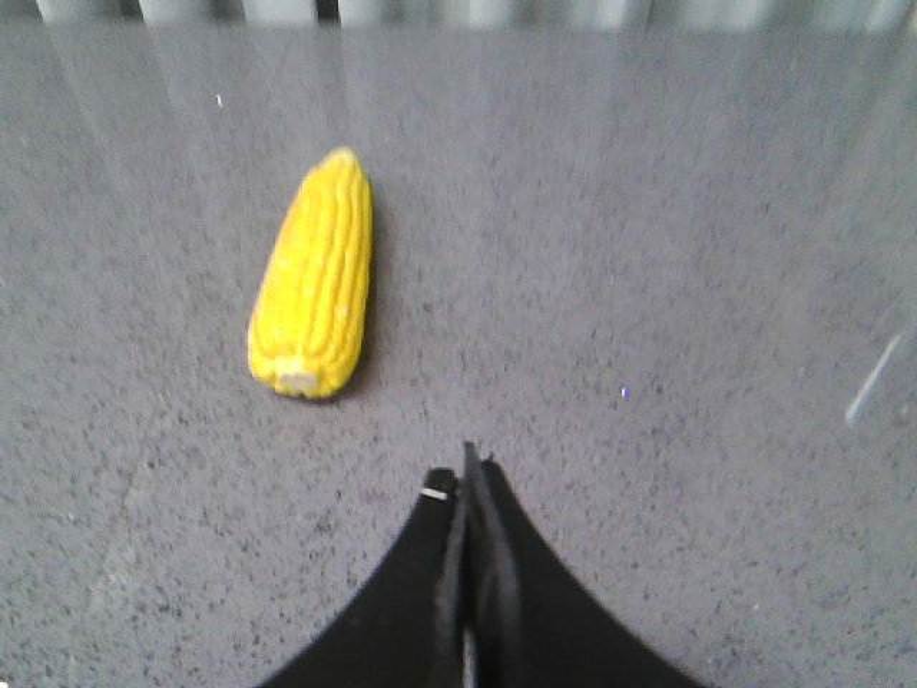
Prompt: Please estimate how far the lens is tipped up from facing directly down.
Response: 42 deg

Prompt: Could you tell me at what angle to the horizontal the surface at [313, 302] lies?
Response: 11 deg

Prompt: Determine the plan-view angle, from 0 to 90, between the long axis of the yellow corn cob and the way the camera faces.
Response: 2 deg

